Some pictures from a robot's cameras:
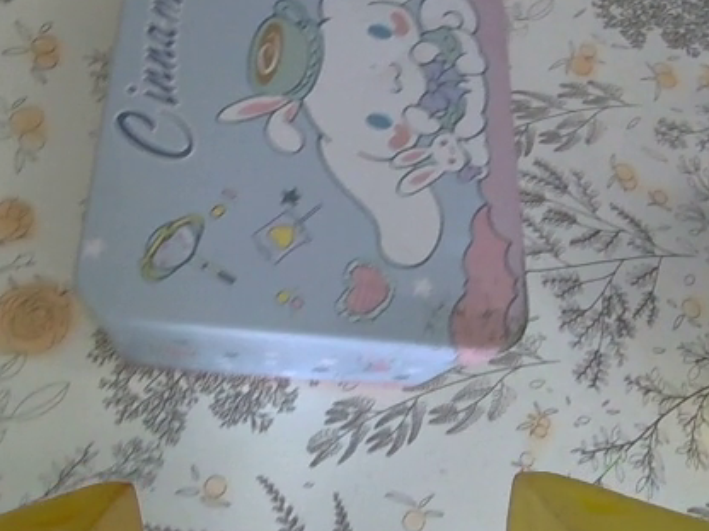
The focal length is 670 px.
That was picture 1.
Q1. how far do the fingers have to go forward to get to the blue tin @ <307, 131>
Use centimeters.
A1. Roughly 13.0 centimeters.

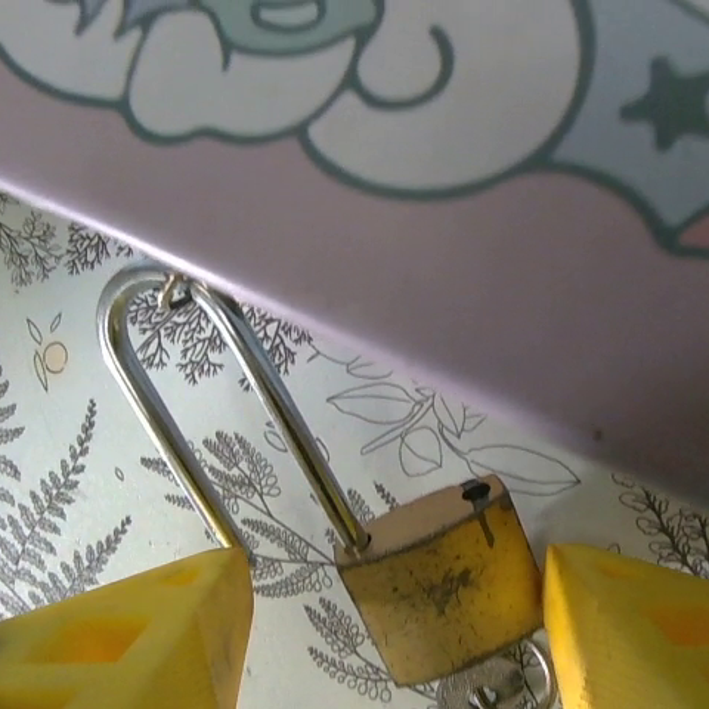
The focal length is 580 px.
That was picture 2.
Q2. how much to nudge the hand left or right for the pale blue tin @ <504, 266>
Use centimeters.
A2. Right: 0.6 centimeters.

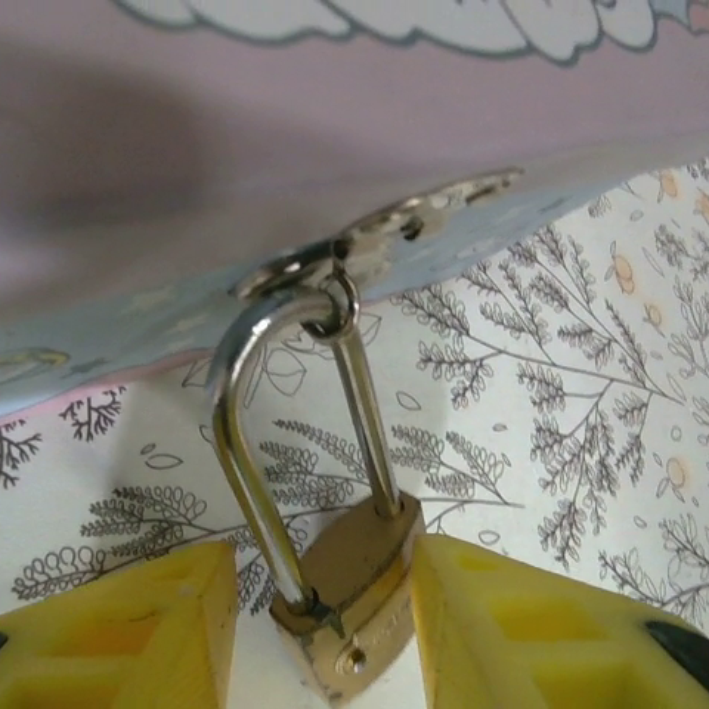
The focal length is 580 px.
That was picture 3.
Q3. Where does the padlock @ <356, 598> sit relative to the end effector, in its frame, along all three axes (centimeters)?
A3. Right: 0.5 centimeters, down: 0.2 centimeters and back: 0.5 centimeters.

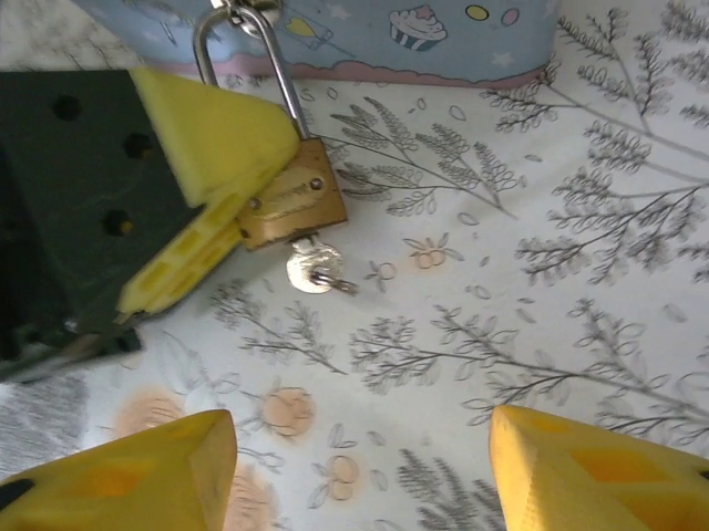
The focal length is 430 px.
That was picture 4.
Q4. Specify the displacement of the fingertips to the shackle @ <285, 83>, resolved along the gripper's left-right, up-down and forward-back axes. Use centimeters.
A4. Left: 2.2 centimeters, up: 6.7 centimeters and forward: 6.6 centimeters.

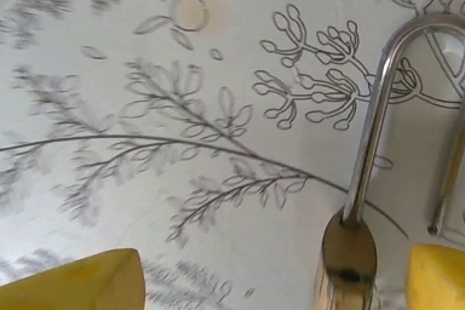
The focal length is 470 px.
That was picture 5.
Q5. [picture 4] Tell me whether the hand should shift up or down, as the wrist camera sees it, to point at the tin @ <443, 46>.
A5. Up.

